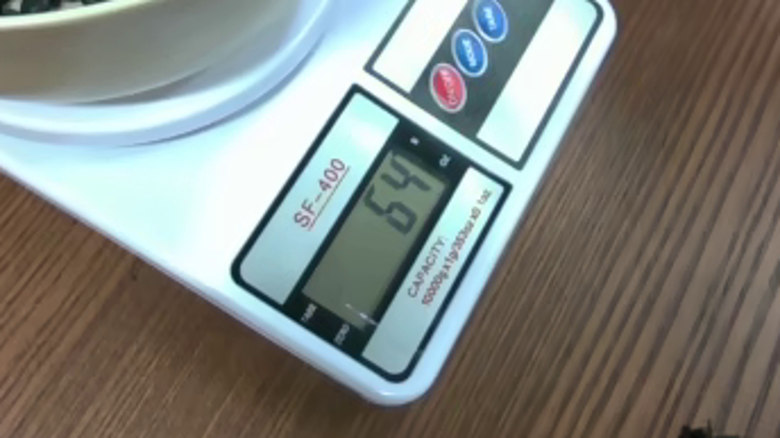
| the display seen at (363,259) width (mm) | 19 |
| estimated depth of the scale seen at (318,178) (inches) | 8.1 |
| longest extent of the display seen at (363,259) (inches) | 1.9 |
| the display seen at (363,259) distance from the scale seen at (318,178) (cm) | 2.6 |
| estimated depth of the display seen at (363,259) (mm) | 203 |
